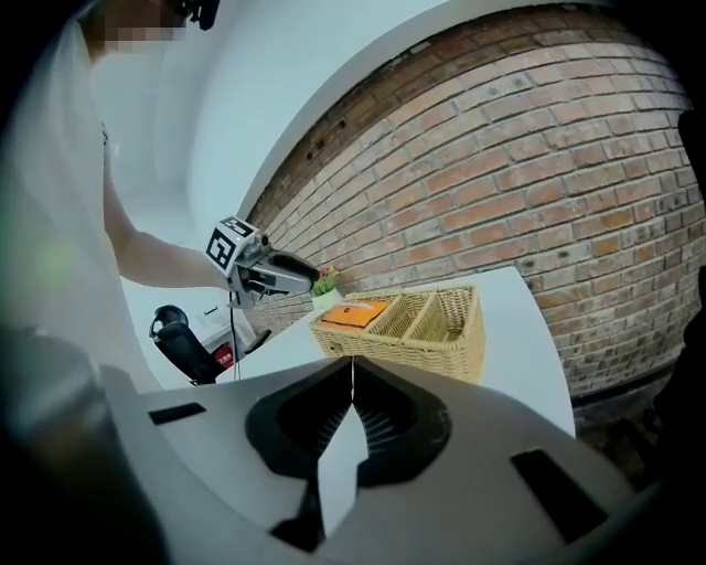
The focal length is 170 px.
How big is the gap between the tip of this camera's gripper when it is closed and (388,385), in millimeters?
42

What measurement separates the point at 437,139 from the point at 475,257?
1.143 ft

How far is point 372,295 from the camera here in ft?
1.18

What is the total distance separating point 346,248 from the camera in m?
0.67

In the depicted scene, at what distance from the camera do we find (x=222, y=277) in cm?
24.0

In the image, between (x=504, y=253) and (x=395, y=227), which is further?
(x=395, y=227)

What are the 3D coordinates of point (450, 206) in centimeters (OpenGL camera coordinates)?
(26.8, 20.5, -40.5)

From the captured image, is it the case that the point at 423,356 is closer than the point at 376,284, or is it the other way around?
the point at 423,356

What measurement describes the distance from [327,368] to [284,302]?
1224 mm

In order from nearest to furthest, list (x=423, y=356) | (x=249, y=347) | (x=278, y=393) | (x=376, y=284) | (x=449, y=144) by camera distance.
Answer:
1. (x=278, y=393)
2. (x=423, y=356)
3. (x=449, y=144)
4. (x=376, y=284)
5. (x=249, y=347)

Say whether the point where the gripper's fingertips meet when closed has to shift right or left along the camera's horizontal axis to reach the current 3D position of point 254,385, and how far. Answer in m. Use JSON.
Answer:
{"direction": "left", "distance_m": 0.040}

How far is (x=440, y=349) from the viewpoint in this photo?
135 millimetres

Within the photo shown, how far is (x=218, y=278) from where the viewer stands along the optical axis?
0.24 metres

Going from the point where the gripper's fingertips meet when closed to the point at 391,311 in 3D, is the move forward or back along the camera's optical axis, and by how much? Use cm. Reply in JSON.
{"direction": "forward", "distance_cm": 15.9}

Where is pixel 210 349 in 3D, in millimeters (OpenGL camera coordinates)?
(-1853, -885, -1661)

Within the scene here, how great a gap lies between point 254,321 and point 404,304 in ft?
7.42

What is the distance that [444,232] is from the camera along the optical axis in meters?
0.44

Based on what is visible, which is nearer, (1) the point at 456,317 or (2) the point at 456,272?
(1) the point at 456,317

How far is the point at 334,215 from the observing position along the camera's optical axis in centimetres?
63.7

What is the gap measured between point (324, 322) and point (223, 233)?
0.24 meters

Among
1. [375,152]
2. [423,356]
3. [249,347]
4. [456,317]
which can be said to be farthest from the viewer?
[249,347]

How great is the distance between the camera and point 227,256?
21.9 centimetres

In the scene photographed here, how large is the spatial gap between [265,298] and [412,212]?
4.611 feet

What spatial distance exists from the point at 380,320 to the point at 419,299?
0.08m

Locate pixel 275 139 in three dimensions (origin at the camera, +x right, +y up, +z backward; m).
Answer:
(-0.293, 0.523, -0.475)

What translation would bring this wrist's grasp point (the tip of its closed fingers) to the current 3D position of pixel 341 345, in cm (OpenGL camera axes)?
(-1.5, -5.6, -16.1)

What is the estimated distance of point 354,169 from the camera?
514 millimetres
